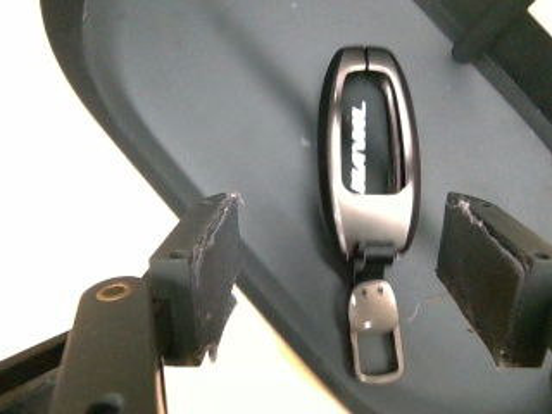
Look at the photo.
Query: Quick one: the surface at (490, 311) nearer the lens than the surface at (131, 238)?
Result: Yes.
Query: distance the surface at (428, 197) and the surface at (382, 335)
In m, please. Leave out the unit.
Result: 0.063
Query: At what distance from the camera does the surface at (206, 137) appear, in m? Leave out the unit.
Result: 0.164
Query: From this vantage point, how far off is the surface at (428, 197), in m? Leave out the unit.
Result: 0.162
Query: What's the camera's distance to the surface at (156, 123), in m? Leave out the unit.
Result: 0.165
